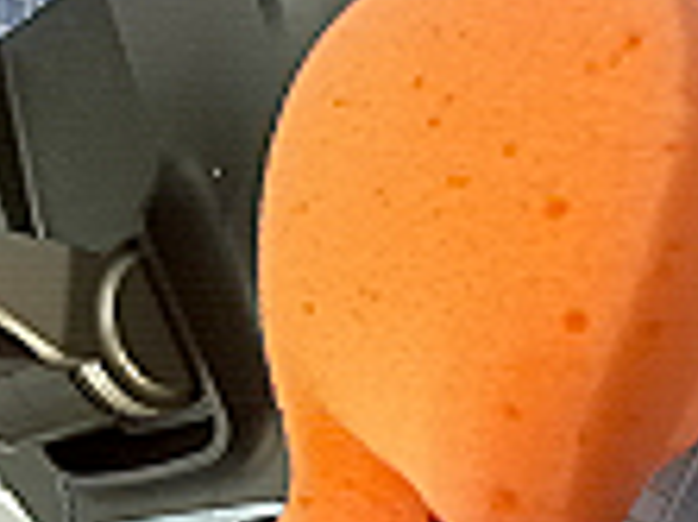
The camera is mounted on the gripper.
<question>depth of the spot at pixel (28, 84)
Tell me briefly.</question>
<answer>Depth: 548 mm.</answer>
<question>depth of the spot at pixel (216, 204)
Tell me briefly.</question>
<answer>Depth: 421 mm.</answer>
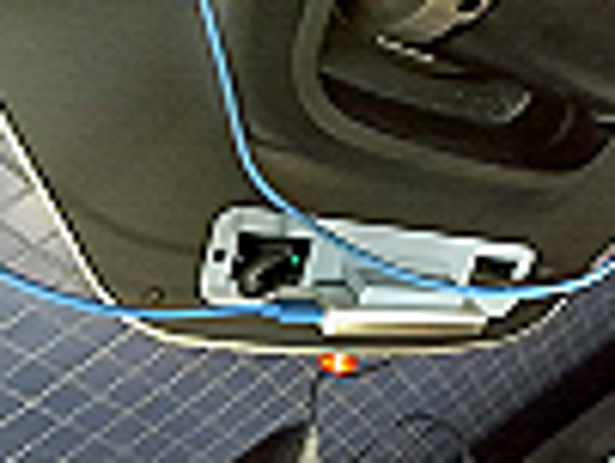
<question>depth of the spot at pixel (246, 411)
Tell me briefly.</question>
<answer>Depth: 811 mm.</answer>
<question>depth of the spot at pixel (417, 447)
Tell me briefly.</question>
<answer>Depth: 1027 mm.</answer>
